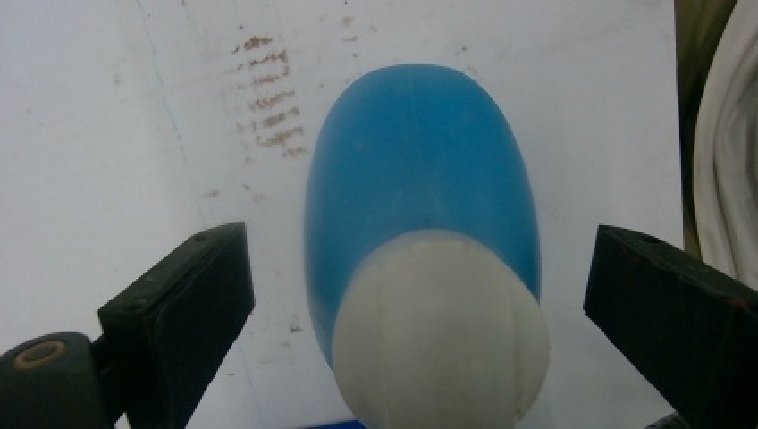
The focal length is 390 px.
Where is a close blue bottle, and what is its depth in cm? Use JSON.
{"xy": [422, 240], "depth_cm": 6.0}
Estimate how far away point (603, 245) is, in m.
0.088
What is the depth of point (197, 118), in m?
0.230
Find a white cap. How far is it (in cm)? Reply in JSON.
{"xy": [440, 344], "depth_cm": 4.9}
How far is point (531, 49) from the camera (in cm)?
22.7
